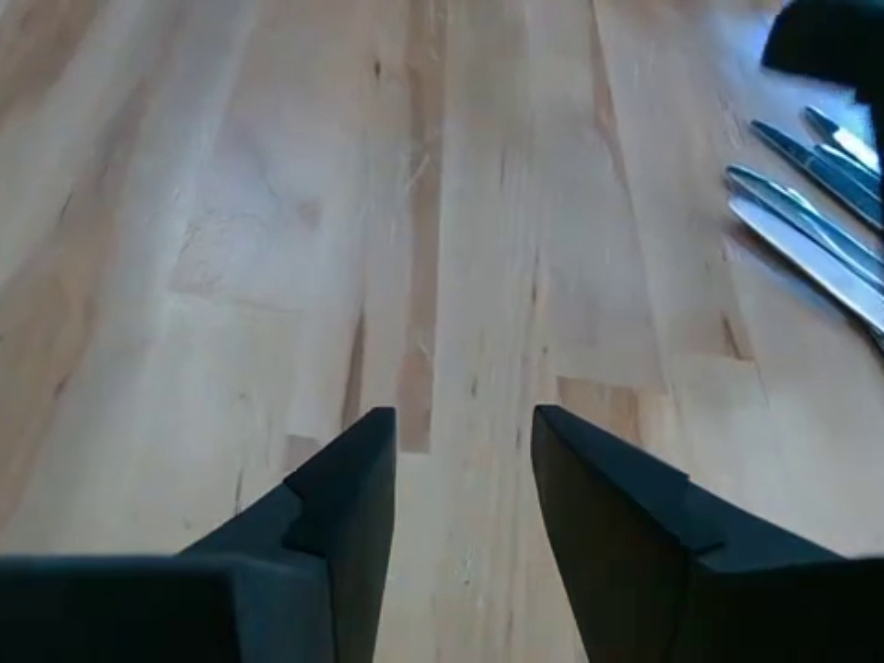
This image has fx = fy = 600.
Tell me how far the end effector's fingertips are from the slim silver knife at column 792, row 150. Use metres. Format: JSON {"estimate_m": 0.306}
